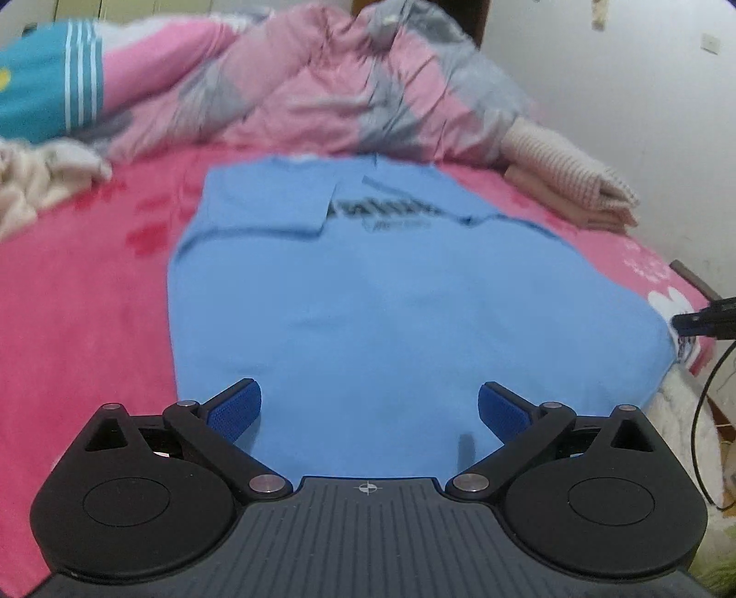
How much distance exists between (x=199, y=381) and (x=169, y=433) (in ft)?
0.295

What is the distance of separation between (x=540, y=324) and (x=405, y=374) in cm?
14.3

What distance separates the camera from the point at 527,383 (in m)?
0.207

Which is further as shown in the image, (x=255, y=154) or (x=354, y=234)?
(x=255, y=154)

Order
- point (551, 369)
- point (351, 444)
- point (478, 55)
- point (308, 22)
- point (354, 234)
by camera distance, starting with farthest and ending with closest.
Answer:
point (478, 55) → point (308, 22) → point (354, 234) → point (551, 369) → point (351, 444)

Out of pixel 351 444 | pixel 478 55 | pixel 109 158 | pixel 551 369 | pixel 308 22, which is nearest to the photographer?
pixel 351 444

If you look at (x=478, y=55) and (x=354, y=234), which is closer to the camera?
(x=354, y=234)

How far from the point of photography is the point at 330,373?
7.46 inches

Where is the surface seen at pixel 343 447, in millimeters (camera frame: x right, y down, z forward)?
(-12, 69, 153)

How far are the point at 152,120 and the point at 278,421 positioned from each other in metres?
0.592

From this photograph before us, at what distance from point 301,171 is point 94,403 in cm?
42.7

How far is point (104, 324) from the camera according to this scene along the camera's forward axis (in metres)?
0.182

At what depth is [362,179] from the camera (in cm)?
49.3

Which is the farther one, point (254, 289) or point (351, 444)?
point (254, 289)

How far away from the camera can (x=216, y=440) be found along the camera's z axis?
76 mm

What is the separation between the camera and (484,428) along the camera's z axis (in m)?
0.174

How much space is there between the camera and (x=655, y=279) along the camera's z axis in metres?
0.433

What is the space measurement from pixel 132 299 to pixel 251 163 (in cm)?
34.1

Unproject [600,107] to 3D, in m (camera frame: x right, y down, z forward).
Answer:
(1.052, -0.887, 1.110)

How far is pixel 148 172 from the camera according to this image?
0.424 metres

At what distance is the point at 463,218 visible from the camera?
42.9cm

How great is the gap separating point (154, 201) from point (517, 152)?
70.3 centimetres

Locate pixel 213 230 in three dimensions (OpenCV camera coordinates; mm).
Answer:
(-150, -69, 301)
